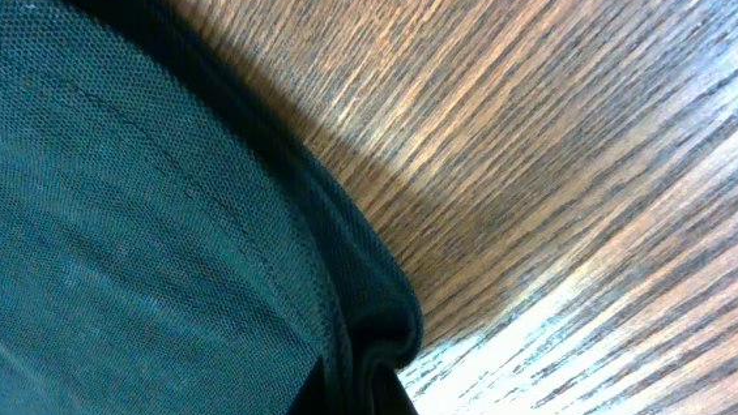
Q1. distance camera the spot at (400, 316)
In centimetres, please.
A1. approx. 8.8cm

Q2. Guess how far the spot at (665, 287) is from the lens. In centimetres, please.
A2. approx. 7.6cm

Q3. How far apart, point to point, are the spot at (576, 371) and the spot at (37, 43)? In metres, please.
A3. approx. 0.126m

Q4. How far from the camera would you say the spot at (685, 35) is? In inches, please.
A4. approx. 2.5in

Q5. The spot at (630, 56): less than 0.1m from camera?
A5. yes

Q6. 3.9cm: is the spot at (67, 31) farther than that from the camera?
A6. yes

